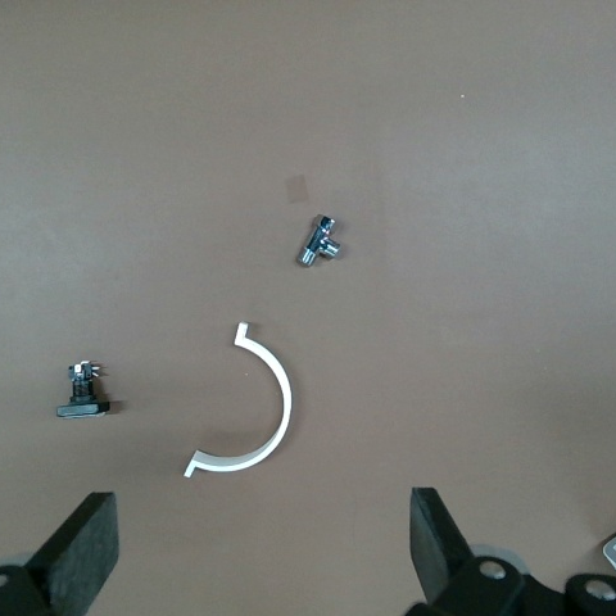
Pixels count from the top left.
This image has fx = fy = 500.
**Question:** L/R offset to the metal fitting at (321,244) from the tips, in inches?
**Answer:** Right by 1.4 in

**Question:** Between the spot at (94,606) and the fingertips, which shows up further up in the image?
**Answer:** The fingertips

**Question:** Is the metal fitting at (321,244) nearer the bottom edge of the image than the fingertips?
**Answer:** No

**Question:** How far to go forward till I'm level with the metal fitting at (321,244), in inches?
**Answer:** 16.0 in

